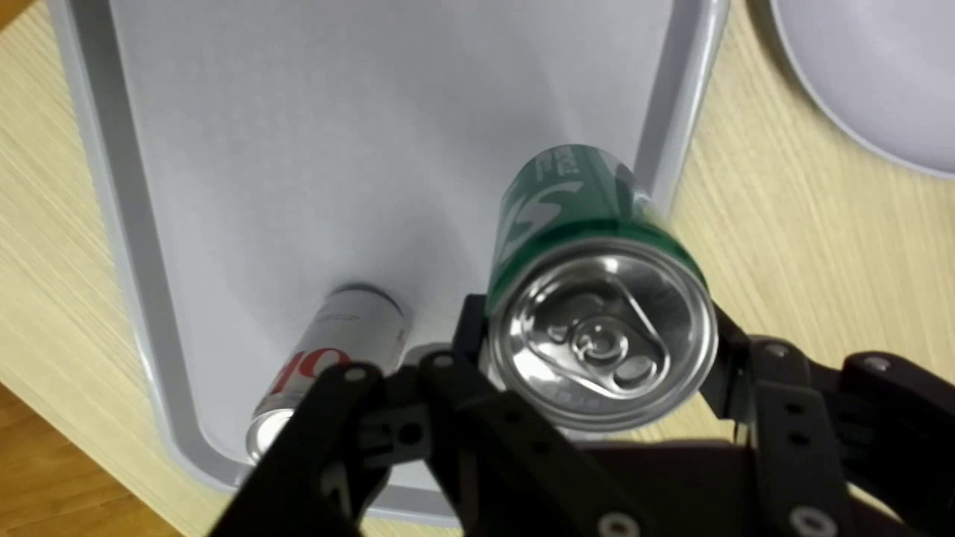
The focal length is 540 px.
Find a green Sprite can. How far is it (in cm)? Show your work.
Location: (601, 318)
Edge pixels: (487, 294), (703, 281)
Size in the image = sqrt((703 - 487)^2 + (294 - 281)^2) = 216 px
Real size ≈ 5.3 cm
Depth = focal length * real size / size in the image = 540 * 5.3 / 216 = 13.2 cm
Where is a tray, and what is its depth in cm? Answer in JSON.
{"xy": [313, 133], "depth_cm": 28.6}
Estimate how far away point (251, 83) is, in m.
0.276
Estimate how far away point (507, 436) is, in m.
0.086
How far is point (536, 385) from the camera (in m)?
0.142
